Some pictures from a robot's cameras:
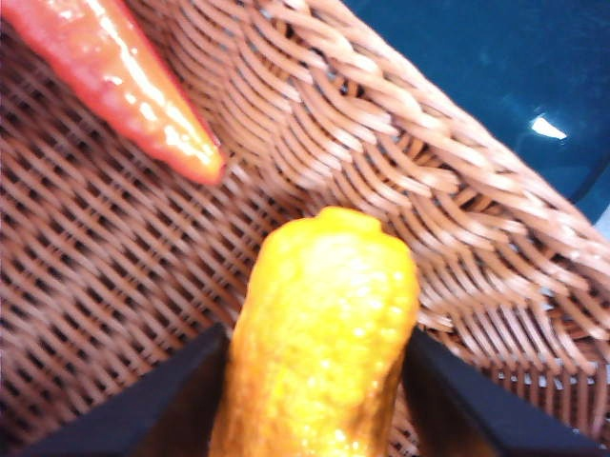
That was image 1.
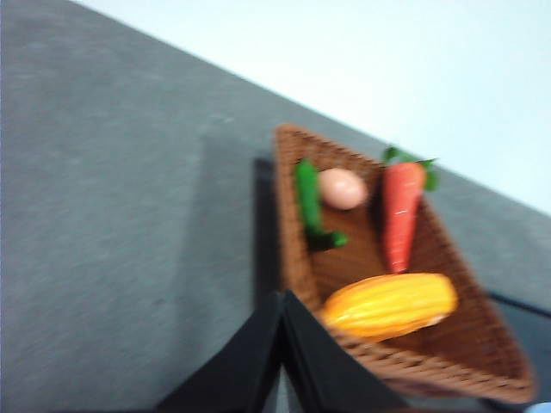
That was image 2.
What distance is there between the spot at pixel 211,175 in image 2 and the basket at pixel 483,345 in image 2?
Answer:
Around 0.290 metres.
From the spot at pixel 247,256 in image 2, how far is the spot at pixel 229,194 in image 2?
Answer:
Around 0.087 metres.
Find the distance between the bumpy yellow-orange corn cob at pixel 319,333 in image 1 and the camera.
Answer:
Around 0.096 metres.
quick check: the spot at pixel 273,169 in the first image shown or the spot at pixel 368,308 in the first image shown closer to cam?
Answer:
The spot at pixel 368,308 in the first image shown.
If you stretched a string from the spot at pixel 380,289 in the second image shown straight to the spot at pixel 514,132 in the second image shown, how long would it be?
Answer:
Around 0.692 metres.
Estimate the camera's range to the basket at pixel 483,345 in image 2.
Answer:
Around 0.310 metres.
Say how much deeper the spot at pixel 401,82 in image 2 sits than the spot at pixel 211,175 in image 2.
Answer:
Around 0.327 metres.
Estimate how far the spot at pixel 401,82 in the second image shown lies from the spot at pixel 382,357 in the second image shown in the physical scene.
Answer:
Around 0.626 metres.
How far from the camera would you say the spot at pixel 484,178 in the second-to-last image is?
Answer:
Around 0.103 metres.
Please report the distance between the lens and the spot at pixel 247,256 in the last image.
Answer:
Around 0.333 metres.
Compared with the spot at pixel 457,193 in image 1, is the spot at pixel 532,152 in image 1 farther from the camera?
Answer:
Yep.
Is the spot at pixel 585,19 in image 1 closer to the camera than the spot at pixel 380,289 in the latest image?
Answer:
Yep.
